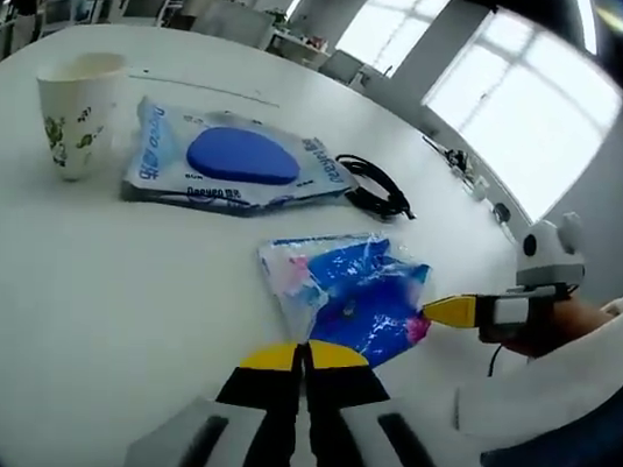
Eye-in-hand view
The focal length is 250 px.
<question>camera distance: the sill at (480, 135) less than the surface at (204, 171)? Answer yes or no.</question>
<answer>no</answer>
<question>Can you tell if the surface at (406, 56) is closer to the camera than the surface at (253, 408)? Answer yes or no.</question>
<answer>no</answer>
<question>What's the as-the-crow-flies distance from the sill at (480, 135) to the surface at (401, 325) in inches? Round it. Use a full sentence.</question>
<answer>In the real scene, the sill at (480, 135) and the surface at (401, 325) are separated by 96 inches, point to point.</answer>
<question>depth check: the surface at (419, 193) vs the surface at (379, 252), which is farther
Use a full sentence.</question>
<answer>Comparing the surface at (379, 252) and the surface at (419, 193), the more distant object is the surface at (419, 193).</answer>
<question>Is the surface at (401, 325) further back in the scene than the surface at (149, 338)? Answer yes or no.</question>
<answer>yes</answer>
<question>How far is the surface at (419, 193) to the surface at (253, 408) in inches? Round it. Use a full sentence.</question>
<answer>As the crow flies, the surface at (419, 193) to the surface at (253, 408) is 18 inches.</answer>
